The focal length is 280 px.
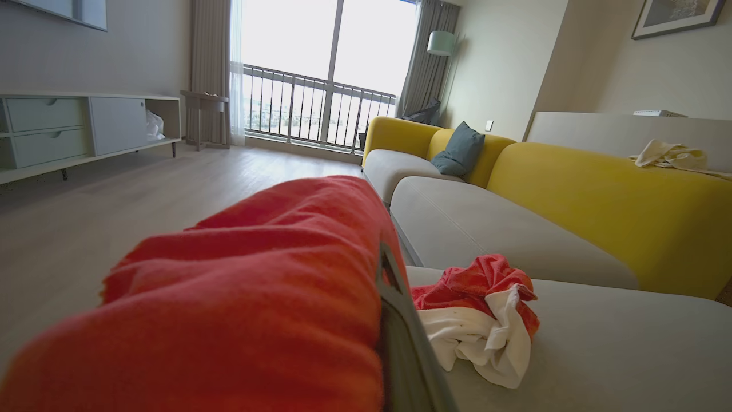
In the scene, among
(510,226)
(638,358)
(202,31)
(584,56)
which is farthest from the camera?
(202,31)

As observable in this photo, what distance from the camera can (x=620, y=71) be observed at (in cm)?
163.0

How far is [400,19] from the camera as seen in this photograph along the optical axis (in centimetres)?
343.9

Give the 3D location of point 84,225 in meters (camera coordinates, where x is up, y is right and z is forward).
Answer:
(-0.082, -1.195, 1.175)

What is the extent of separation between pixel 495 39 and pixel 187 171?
283.1 centimetres

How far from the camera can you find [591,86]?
1.817 m

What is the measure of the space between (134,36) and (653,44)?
11.328ft

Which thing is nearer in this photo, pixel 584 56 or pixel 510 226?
pixel 510 226

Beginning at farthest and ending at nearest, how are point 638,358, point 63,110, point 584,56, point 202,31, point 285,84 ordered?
1. point 285,84
2. point 202,31
3. point 584,56
4. point 63,110
5. point 638,358

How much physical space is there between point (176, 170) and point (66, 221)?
3.217 feet

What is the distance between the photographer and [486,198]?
1311 mm

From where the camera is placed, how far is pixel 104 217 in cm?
126.9

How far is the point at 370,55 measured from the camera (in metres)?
3.532

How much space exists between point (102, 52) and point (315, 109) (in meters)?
2.137

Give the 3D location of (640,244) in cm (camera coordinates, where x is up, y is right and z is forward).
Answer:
(-12.0, 87.6, 87.9)

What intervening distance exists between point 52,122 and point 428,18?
11.679 feet

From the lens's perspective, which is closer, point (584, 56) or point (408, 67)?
point (584, 56)

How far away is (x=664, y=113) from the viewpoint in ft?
3.856

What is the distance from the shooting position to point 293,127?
12.088ft

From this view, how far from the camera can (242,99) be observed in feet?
10.863

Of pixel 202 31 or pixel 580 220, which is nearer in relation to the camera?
pixel 580 220

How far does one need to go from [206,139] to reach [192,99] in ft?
1.458

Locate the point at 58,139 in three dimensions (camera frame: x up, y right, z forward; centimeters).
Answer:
(31.9, -146.9, 129.7)
